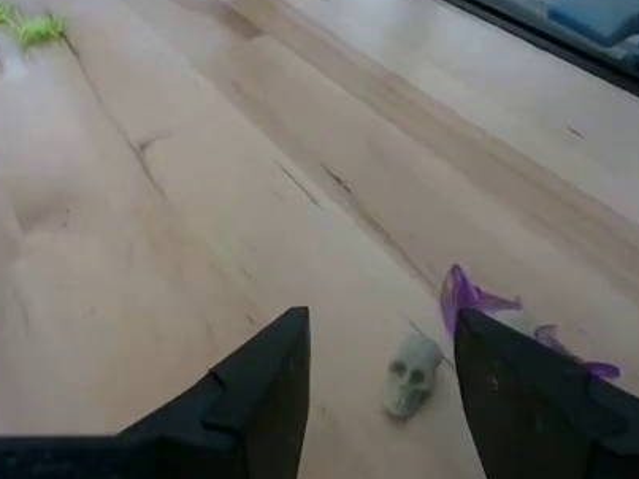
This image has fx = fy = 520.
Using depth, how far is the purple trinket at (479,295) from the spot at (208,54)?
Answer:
That's roughly 174 mm.
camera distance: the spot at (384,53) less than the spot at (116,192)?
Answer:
no
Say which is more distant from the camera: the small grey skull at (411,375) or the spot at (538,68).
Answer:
My answer is the spot at (538,68).
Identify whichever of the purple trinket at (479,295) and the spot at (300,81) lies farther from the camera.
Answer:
the spot at (300,81)
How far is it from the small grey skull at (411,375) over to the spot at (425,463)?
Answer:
roughly 20 mm
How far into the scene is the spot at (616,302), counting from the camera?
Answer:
It's about 142 mm away.
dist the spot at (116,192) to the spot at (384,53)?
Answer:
Best guess: 137 mm.
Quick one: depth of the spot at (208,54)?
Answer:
Estimated at 243 mm.
